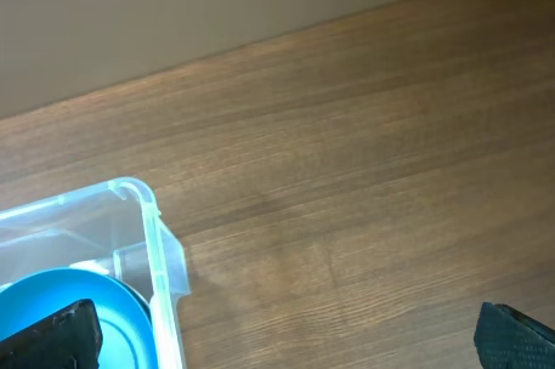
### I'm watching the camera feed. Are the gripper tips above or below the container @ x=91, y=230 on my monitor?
below

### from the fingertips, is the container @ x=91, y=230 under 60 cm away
yes

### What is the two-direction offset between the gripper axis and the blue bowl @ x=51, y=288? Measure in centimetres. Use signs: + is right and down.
-23.4, 17.9

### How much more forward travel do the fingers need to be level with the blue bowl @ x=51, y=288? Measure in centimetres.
21.9

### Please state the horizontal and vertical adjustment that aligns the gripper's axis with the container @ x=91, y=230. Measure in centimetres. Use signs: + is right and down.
-19.6, 12.9

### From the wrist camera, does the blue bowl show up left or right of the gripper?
left

